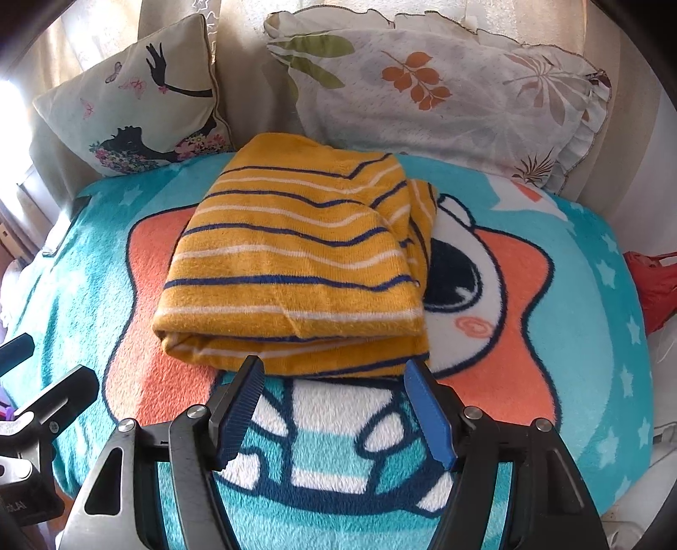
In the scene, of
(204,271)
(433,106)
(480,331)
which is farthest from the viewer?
(433,106)

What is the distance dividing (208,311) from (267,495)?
0.14 m

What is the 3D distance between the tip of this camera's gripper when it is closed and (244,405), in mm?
55

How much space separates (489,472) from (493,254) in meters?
0.25

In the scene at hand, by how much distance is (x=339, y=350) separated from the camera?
0.556 ft

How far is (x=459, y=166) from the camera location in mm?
308

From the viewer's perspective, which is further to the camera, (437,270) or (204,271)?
(437,270)

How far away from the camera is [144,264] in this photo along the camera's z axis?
0.24m

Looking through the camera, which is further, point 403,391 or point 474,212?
point 474,212

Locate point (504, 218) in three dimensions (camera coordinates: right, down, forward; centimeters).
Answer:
(21.2, -8.9, 26.3)

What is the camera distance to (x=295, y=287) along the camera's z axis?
0.15 metres

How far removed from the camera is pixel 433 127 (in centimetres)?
26.7

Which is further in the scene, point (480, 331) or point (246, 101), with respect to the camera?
point (246, 101)

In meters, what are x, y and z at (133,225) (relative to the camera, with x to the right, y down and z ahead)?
(-0.277, -0.091, 0.273)

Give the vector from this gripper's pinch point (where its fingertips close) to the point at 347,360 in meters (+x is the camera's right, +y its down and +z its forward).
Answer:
(0.008, 0.010, 0.040)

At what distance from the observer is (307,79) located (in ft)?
0.79

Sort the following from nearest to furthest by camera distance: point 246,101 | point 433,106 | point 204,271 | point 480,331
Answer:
point 204,271 < point 480,331 < point 433,106 < point 246,101

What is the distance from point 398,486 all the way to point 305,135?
42.7cm

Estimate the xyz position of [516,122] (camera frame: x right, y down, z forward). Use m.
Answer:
(0.232, -0.215, 0.217)

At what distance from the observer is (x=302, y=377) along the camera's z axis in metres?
0.18

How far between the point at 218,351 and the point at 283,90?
0.36 metres

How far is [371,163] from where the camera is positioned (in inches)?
8.81

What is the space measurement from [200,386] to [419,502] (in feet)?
0.61

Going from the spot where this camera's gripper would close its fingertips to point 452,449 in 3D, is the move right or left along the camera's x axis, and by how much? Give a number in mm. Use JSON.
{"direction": "right", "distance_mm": 33}

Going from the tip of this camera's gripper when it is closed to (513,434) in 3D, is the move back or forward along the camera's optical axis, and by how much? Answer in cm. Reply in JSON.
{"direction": "back", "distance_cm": 6.9}

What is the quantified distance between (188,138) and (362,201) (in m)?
0.31

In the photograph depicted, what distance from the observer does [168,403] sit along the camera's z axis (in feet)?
0.54
